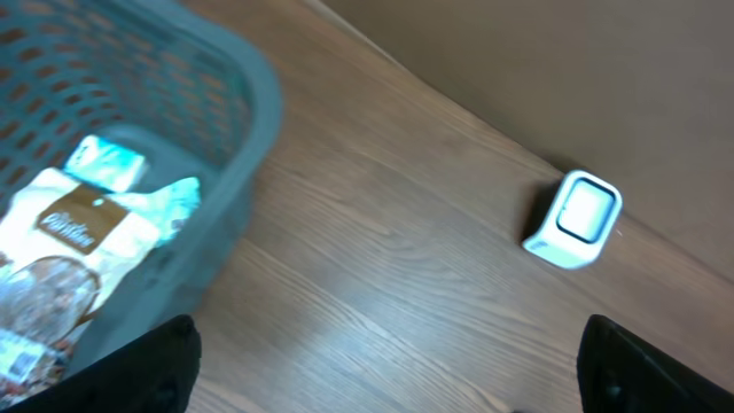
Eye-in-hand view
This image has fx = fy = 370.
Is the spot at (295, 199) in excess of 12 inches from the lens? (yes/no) yes
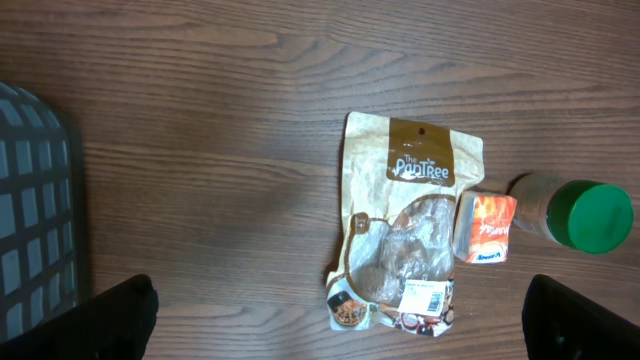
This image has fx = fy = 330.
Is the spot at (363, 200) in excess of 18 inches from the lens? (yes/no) no
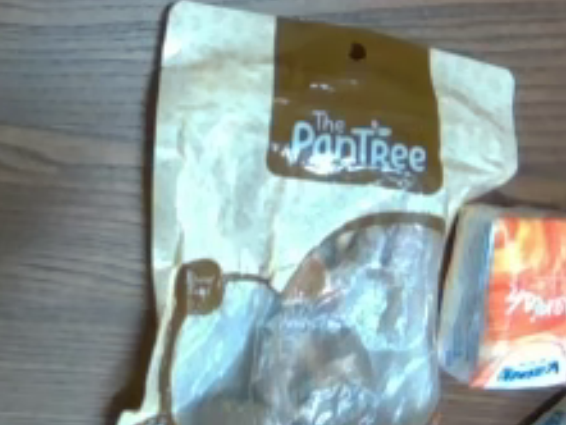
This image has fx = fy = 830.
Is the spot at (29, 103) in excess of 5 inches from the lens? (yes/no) yes
